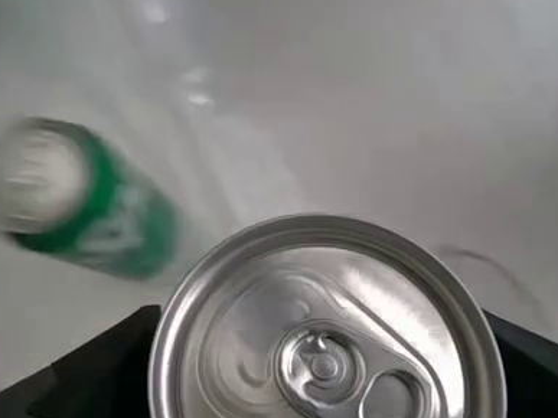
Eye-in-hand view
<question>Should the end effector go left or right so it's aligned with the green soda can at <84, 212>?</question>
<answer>Left</answer>
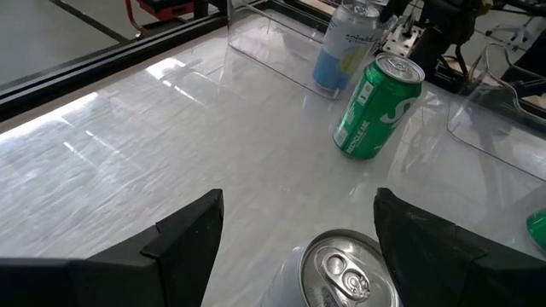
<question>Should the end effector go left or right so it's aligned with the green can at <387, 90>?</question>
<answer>Right</answer>
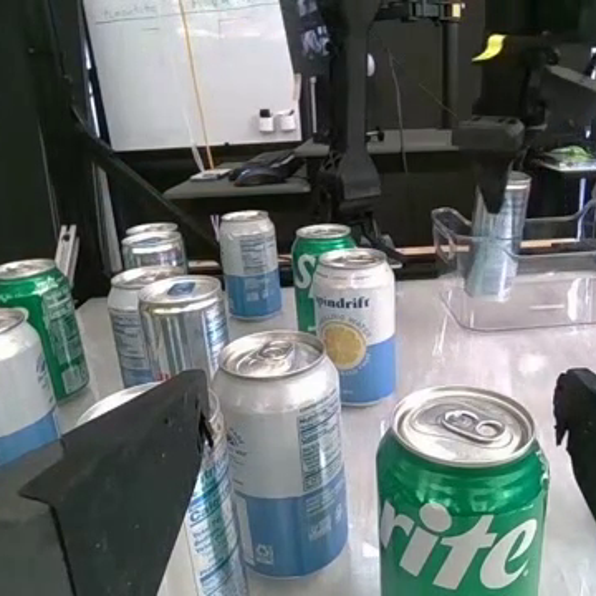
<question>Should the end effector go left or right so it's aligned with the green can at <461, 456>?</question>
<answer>Right</answer>
